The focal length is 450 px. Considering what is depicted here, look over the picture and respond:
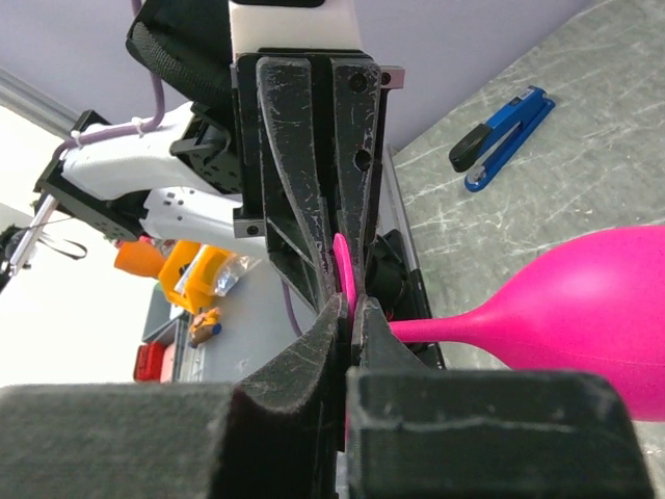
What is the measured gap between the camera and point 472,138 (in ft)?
1.81

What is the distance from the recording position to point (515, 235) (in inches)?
19.82

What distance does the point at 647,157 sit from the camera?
1.403 ft

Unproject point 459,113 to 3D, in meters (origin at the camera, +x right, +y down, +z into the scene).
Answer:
(0.198, -0.211, 0.684)

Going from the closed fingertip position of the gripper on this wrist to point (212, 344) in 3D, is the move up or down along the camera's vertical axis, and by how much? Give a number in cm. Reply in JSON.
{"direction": "down", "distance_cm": 16.6}

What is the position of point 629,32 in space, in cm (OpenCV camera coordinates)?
(36.5, -26.7, 51.7)

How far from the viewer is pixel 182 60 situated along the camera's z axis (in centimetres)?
25.1

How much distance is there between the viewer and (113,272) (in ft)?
9.93

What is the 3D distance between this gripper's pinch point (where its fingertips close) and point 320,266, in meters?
0.04

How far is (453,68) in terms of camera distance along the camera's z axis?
2.203 feet

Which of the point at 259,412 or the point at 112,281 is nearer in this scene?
the point at 259,412

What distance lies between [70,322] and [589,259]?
2935 mm

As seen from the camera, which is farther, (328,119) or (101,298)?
(101,298)

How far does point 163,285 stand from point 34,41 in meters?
0.50

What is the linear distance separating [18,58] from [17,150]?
107.84 inches

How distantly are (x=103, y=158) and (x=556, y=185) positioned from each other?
46.7 cm

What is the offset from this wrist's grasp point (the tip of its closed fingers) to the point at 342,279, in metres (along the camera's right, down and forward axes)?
(-0.004, -0.007, 0.025)

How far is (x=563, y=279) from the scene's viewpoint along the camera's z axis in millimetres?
157

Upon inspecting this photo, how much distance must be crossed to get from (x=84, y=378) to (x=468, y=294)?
2510 millimetres

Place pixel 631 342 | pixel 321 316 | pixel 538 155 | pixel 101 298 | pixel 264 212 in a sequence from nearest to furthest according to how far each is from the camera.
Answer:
pixel 321 316 < pixel 631 342 < pixel 264 212 < pixel 538 155 < pixel 101 298

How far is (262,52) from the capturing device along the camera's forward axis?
0.652 feet

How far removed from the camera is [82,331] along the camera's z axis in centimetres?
263.8

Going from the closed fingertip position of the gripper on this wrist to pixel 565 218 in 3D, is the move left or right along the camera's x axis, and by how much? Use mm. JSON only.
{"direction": "right", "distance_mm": 244}

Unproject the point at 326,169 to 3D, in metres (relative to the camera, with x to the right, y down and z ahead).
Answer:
(-0.002, -0.035, 0.200)

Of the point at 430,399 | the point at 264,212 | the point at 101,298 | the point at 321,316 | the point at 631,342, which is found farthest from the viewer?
the point at 101,298

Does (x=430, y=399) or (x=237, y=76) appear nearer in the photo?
(x=430, y=399)

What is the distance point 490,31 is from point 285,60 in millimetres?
566
